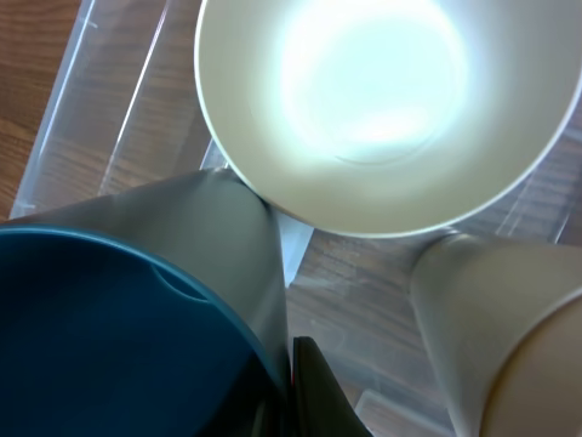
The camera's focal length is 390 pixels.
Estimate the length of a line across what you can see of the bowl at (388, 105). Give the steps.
True span ≈ 15.6 cm
Edges: (205, 118), (568, 118)
Span in the image = 568 - 205 = 363 px
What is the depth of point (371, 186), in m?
0.220
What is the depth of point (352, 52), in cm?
23.5
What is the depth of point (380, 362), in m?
0.272
